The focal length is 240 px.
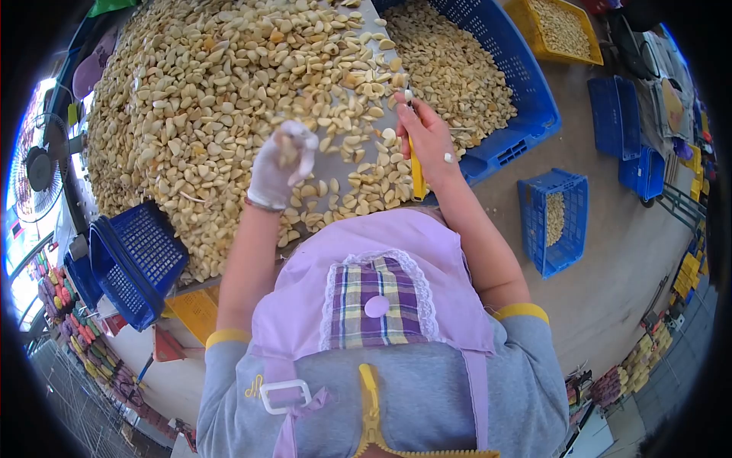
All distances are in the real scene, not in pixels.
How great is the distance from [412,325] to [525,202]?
4.368 feet

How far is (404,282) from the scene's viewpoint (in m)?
0.202

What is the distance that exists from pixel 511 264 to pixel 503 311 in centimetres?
8.9

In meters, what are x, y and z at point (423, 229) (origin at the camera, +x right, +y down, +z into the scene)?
(0.068, -0.003, 0.277)

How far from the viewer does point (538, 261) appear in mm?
1097

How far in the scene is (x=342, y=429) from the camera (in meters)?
0.135

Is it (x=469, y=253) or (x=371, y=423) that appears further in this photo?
(x=469, y=253)

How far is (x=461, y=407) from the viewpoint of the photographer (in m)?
0.132

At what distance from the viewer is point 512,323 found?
22.8cm

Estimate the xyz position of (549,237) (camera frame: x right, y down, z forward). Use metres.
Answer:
(1.202, 0.033, 1.197)

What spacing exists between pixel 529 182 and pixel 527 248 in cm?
44.8

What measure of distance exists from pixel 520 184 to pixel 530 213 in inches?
7.16

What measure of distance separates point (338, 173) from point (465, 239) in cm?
24.6

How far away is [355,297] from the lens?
18.6 cm

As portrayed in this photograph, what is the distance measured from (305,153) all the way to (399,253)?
0.611ft

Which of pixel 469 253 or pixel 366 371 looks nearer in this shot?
pixel 366 371

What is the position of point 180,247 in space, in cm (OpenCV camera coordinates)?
(-41.1, 3.5, 39.7)

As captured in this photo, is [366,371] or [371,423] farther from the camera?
[366,371]

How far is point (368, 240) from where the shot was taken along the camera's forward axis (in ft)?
0.918

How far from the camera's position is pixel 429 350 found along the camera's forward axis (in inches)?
6.42

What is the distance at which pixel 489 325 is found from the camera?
182 mm
